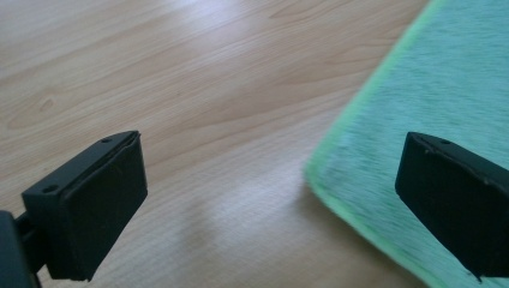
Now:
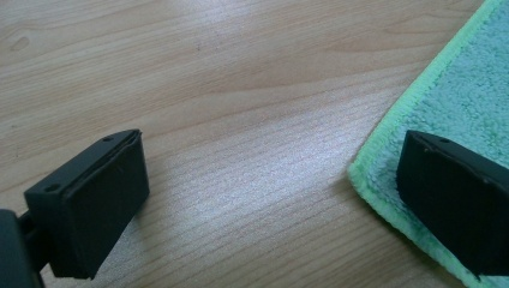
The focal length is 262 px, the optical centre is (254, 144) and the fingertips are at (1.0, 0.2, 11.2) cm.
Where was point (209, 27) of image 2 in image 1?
[187, 75]
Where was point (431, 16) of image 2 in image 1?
[365, 46]
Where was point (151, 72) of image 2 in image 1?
[144, 117]
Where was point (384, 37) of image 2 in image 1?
[326, 68]
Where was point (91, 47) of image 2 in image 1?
[98, 102]
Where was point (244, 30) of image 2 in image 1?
[214, 75]
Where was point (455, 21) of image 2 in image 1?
[386, 47]
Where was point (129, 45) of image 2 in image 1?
[126, 97]
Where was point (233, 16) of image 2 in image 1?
[205, 64]
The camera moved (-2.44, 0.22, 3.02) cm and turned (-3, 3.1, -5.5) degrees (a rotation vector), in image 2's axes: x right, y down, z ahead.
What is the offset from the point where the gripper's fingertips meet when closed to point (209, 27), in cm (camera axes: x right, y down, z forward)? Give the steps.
Same point in image 1: (187, 75)
Lens distortion: small
Without the rotation = (187, 75) rotated by (3, -3.1, 5.5) degrees = (178, 52)
Shift in x = 178 - 209 = -31 px
Pixels from centre = 178 - 254 = -76 px
Depth = (focal length · move right - pixels from centre · move ahead) / shift = (262 · (-2.44) - (-76) · 3.02) / (-31) = (-639.28 - (-229.52)) / (-31) = -409.76 / (-31) = 13.2 cm
Right of the camera = (x - centre x) · depth / focal length = (209 - 254) · 13.2 / 262 = -2.3 cm
Down from the camera = (y - centre y) · depth / focal length = (27 - 144) · 13.2 / 262 = -5.9 cm
Offset = (right, down, depth) - fingertips = (-2.3, -5.9, 13.2) - (1.0, 0.2, 11.2) = (-3.3, -6.1, 2.0) cm
Between the fingers? no
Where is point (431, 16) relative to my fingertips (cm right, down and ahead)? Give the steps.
Same point in image 1: (365, 46)
Lens distortion: small
Without the rotation = (365, 46) rotated by (3, -3.1, 5.5) degrees = (360, 43)
Shift in x = 360 - 431 = -71 px
Pixels from centre = 360 - 254 = 106 px
Depth = (focal length · move right - pixels from centre · move ahead) / shift = (262 · (-2.44) - 106 · 3.02) / (-71) = (-639.28 - 320.12) / (-71) = -959.4 / (-71) = 13.5 cm
Right of the camera = (x - centre x) · depth / focal length = (431 - 254) · 13.5 / 262 = 9.1 cm
Down from the camera = (y - centre y) · depth / focal length = (16 - 144) · 13.5 / 262 = -6.6 cm
Offset = (right, down, depth) - fingertips = (9.1, -6.6, 13.5) - (1.0, 0.2, 11.2) = (8.1, -6.8, 2.3) cm
Between the fingers? no
